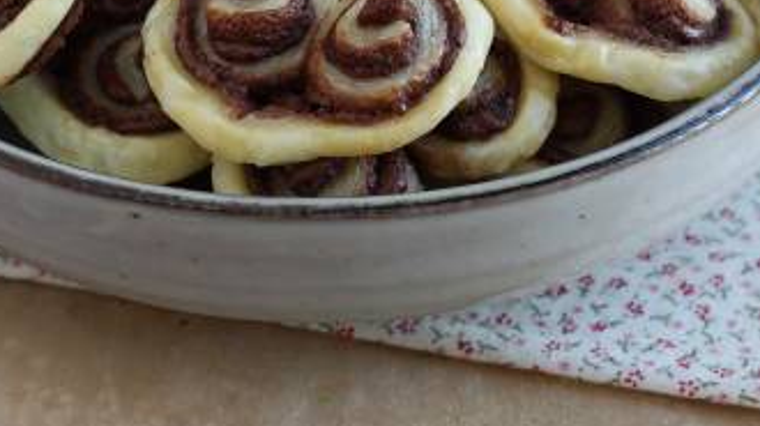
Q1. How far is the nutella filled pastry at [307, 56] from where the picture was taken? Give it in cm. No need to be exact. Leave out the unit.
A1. 52

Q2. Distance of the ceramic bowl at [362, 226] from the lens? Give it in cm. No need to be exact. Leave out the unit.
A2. 50

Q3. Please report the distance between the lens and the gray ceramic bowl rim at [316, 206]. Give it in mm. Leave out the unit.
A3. 496

